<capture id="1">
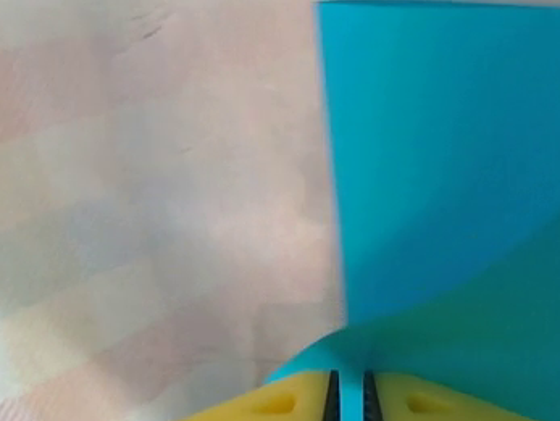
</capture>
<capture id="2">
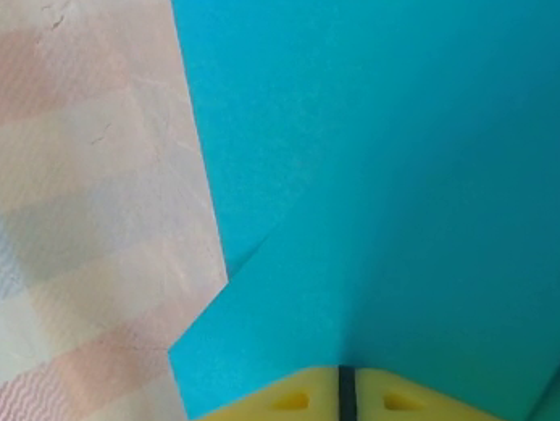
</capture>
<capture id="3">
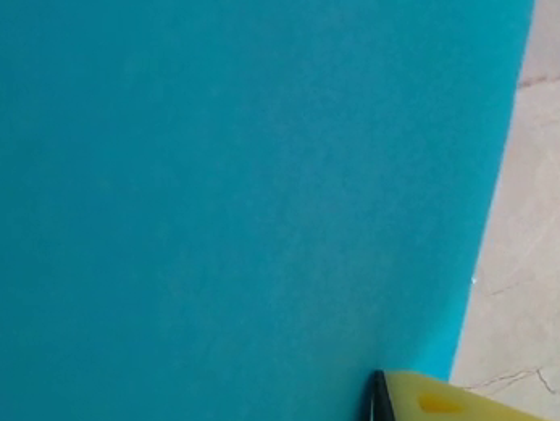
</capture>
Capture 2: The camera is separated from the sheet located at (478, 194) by 6 centimeters.
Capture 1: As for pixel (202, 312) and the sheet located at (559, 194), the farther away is pixel (202, 312).
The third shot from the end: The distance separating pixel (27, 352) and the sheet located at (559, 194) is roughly 30 centimeters.
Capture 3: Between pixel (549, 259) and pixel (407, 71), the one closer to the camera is pixel (407, 71).
